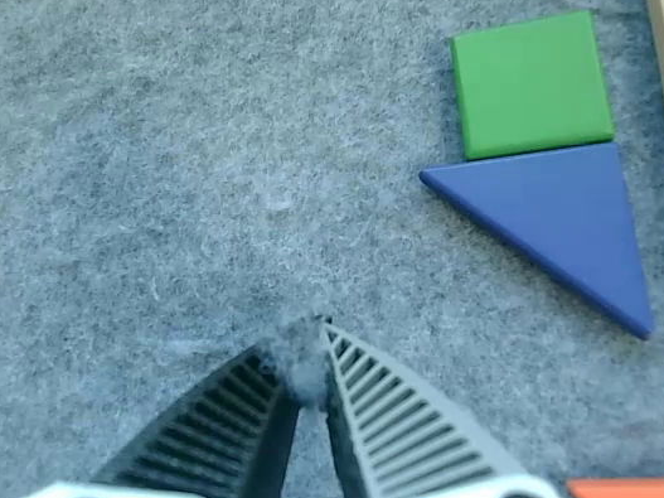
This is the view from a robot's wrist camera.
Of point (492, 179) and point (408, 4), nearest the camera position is point (492, 179).
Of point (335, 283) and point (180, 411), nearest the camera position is point (180, 411).
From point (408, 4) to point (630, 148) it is 2.9 in.
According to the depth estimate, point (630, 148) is 5.5 in from the camera.
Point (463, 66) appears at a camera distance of 5.7 in.
